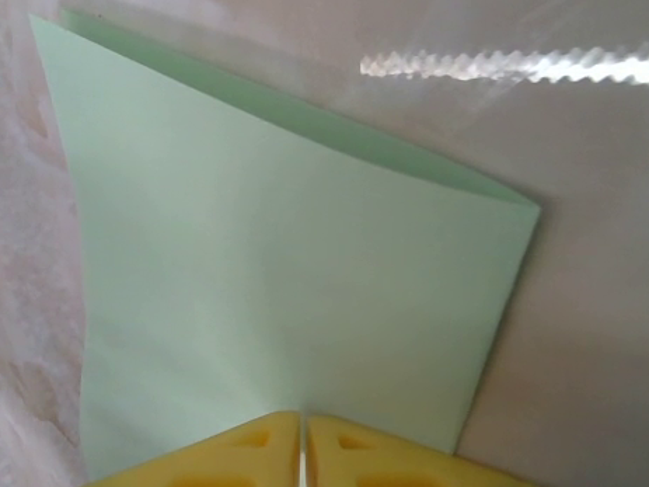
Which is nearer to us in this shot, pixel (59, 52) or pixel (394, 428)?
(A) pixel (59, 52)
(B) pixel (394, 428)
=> B
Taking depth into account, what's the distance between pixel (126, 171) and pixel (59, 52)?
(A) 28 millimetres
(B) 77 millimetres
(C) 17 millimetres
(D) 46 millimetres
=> A
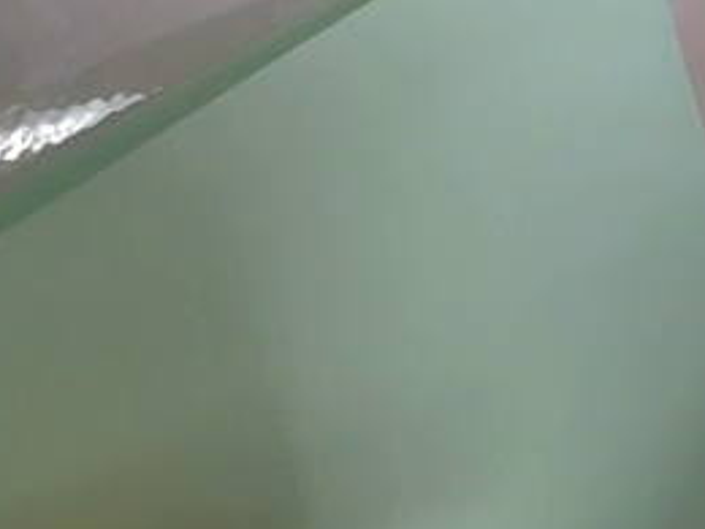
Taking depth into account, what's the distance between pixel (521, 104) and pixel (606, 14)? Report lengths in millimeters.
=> 15 millimetres
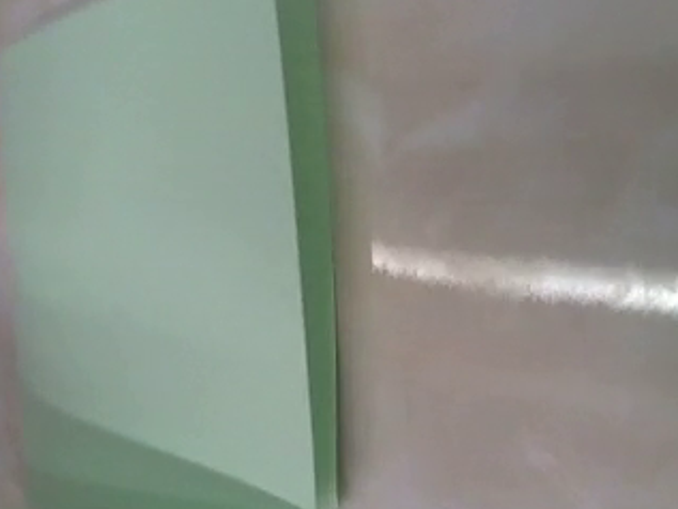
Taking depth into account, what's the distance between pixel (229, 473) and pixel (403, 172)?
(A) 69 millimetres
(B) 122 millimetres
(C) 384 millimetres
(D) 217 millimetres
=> A
